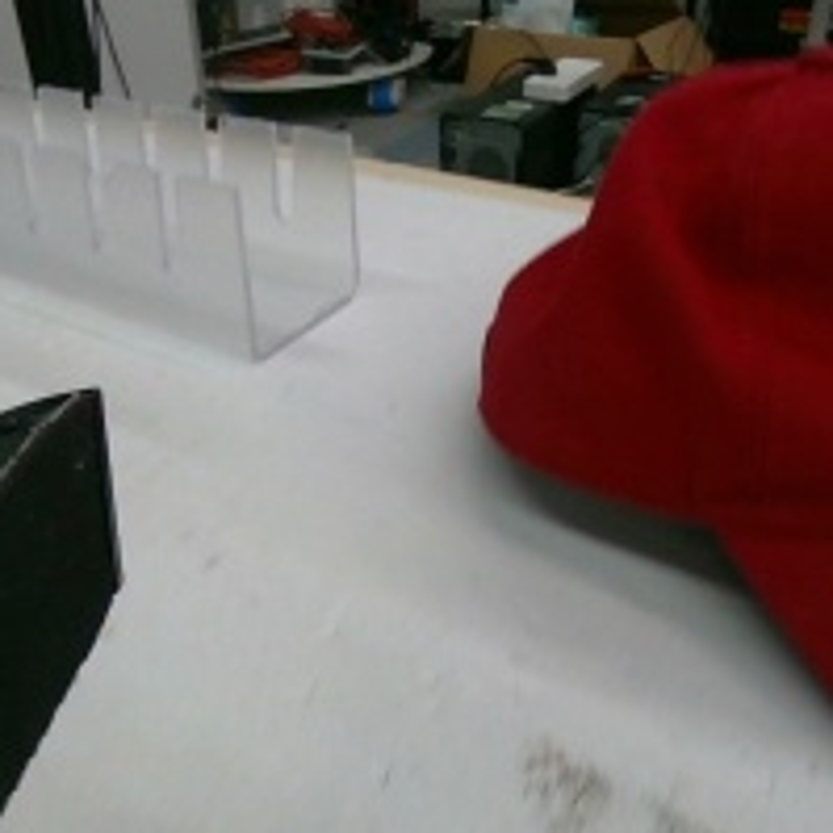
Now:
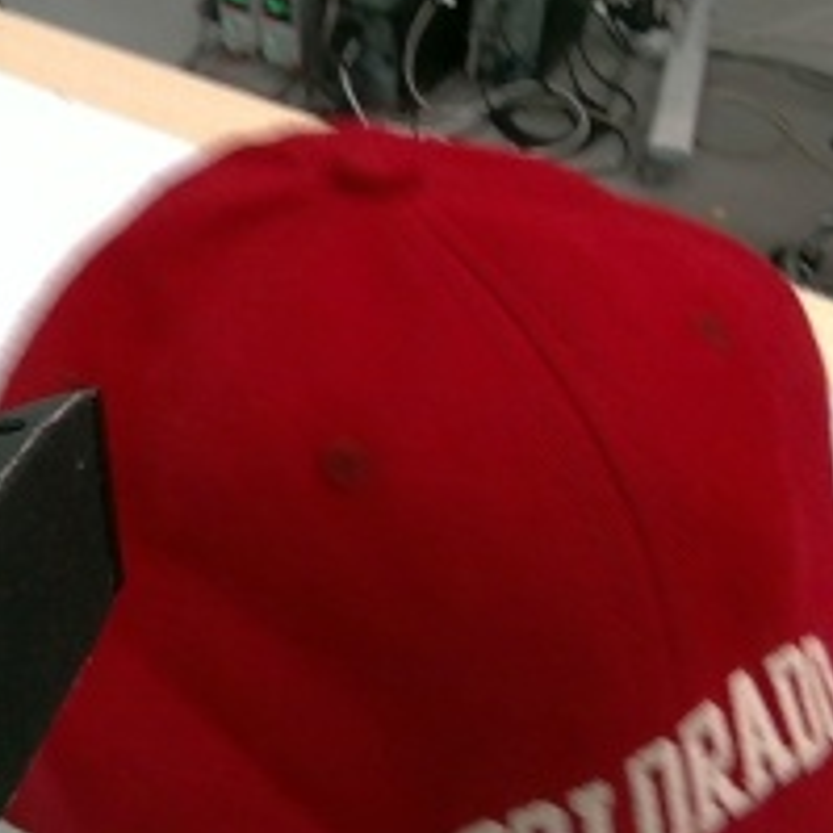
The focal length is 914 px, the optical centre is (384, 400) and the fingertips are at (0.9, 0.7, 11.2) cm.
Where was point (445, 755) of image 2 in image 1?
out of view
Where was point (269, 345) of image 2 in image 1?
[818, 127]
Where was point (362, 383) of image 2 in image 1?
out of view
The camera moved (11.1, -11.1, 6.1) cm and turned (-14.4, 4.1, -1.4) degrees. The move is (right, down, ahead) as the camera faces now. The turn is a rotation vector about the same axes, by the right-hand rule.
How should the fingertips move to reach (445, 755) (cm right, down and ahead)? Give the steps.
In image 1: out of view, so can't triangulate
Depth ≈ 13.3 cm
Right of the camera = (x − centre x) × depth ÷ focal length = (445 − 384) × 13.3 ÷ 914 = 0.9 cm
Down from the camera = (y − centre y) × depth ÷ focal length = (755 − 400) × 13.3 ÷ 914 = 5.2 cm
Offset = (right, down, depth) − fingertips = (0.9, 5.2, 13.3) − (0.9, 0.7, 11.2) = (0.0, 4.5, 2.1) cm
Would the fingertips close on that exact spot? no
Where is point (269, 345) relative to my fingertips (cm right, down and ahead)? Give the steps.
In image 1: (818, 127)
Lens distortion: small
Without the rotation = (818, 127) rotated by (14.4, -4.1, 1.4) degrees = (794, -124)
Parallax in x = 794 − 269 = 525 px
Pixels from centre = 794 − 384 = 410 px
Depth = (focal length × move right − pixels from centre × move ahead) ÷ parallax = (914 × 11.1 − 410 × 6.1) ÷ 525 = (10145.4 − 2501) ÷ 525 = 7644.4 ÷ 525 = 14.6 cm
Right of the camera = (x − centre x) × depth ÷ focal length = (269 − 384) × 14.6 ÷ 914 = -1.8 cm
Down from the camera = (y − centre y) × depth ÷ focal length = (345 − 400) × 14.6 ÷ 914 = -0.9 cm
Offset = (right, down, depth) − fingertips = (-1.8, -0.9, 14.6) − (0.9, 0.7, 11.2) = (-2.7, -1.6, 3.4) cm
Would the fingertips close on that exact spot? no
